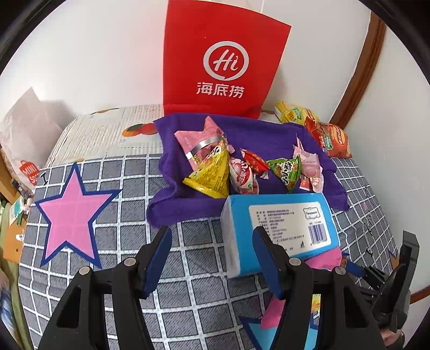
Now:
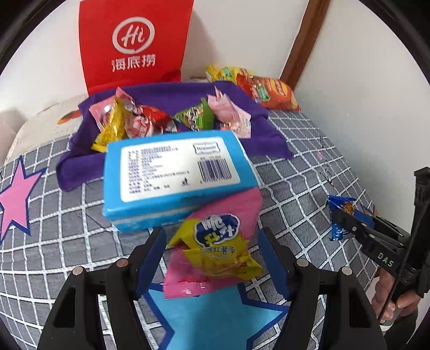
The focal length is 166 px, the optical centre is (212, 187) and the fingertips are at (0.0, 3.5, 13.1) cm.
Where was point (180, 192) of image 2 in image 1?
[299, 252]
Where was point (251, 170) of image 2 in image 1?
[336, 232]
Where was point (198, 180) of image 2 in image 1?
[309, 243]
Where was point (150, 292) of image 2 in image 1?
[249, 324]
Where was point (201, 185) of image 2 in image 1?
[311, 247]
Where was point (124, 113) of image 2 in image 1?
[227, 155]
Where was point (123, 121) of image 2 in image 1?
[228, 165]
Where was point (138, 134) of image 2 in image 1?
[238, 179]
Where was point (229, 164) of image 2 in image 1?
[325, 228]
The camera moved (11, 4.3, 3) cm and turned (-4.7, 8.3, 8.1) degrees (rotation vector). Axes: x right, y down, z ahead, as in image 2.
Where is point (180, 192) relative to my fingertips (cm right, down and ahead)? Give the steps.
Match in image 1: (299, 252)
Lens distortion: too large to triangulate
Depth: about 14.4 cm
Right of the camera = (x - centre x) * depth / focal length = (180 - 212) * 14.4 / 166 = -2.8 cm
Down from the camera = (y - centre y) * depth / focal length = (192 - 187) * 14.4 / 166 = 0.4 cm
Offset = (right, down, depth) - fingertips = (-2.8, 0.4, 14.4) - (0.0, 3.5, 13.1) = (-2.8, -3.1, 1.3) cm
Is that point where the fingertips would close? no
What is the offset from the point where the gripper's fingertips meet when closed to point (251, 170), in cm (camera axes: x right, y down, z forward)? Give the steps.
Match in image 1: (336, 232)
Lens distortion: too large to triangulate
Depth: about 17.4 cm
Right of the camera = (x - centre x) * depth / focal length = (251 - 212) * 17.4 / 166 = 4.1 cm
Down from the camera = (y - centre y) * depth / focal length = (170 - 187) * 17.4 / 166 = -1.8 cm
Offset = (right, down, depth) - fingertips = (4.1, -1.8, 17.4) - (0.0, 3.5, 13.1) = (4.1, -5.3, 4.3) cm
Is that point where the fingertips would close? no
